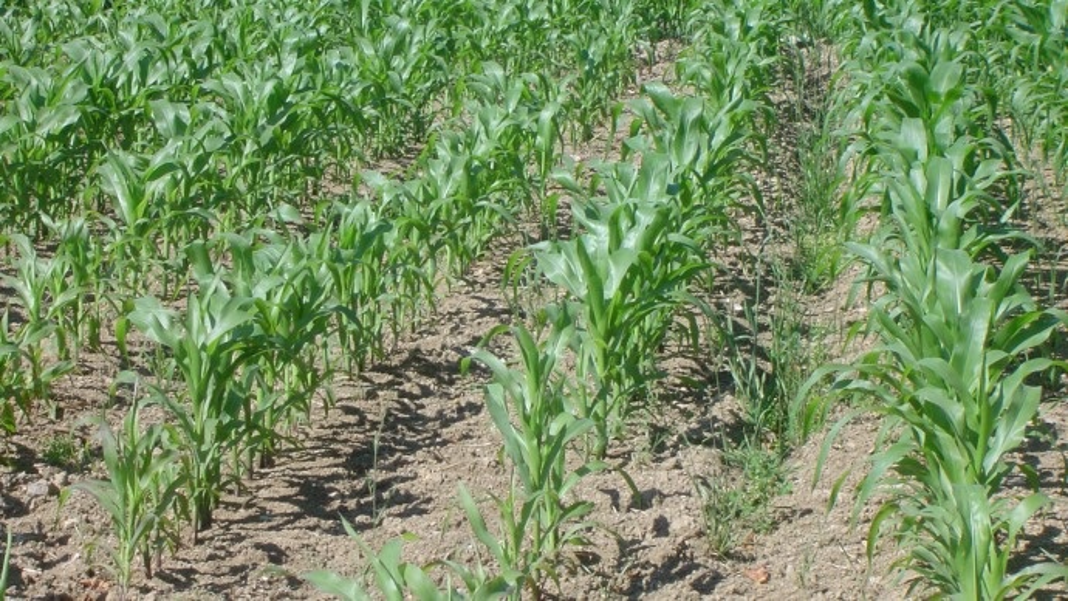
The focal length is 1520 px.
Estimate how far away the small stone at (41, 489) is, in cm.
428.9
